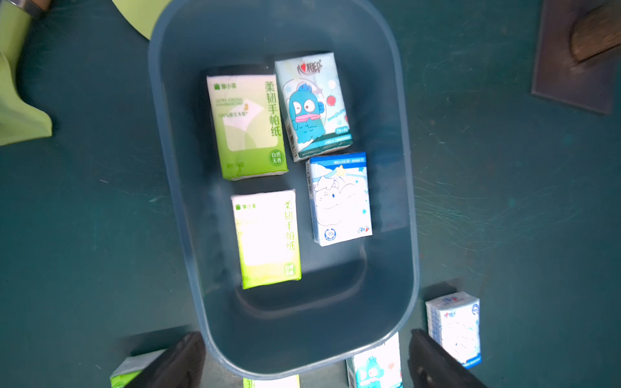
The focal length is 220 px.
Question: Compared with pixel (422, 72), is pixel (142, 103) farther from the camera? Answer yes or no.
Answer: no

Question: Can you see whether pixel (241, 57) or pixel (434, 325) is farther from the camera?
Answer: Pixel (434, 325), I'd say.

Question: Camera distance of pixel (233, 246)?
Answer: It's about 19.6 cm away.

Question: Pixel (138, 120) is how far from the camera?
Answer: Approximately 17.7 cm.

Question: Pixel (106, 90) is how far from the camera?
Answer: Close to 17.1 cm.

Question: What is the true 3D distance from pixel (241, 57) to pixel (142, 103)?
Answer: Roughly 8.8 cm.

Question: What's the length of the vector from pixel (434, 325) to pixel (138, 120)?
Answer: They're about 34.6 cm apart.

